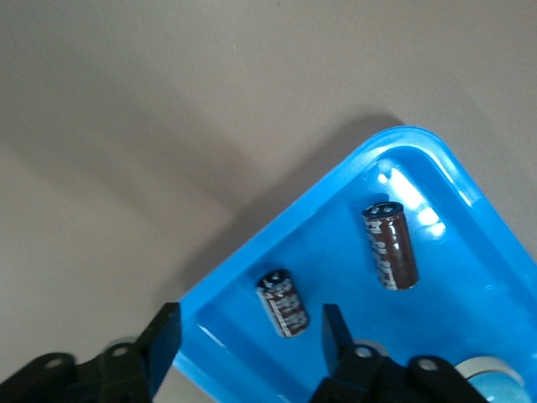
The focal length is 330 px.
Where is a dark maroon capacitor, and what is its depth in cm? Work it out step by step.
Position in the image: (384, 220)
Endpoints: (380, 203), (401, 290)
Apparent span = sqrt((401 - 380)^2 + (290 - 203)^2) = 89 px
Physical span ≈ 6.6 cm
Depth = focal length * physical span / apparent span = 330 * 6.6 / 89 = 24.5 cm
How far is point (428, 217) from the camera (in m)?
0.253
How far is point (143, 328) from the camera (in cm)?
29.4
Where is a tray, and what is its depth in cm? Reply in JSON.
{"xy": [471, 306], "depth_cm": 27.4}
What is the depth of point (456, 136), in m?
0.237
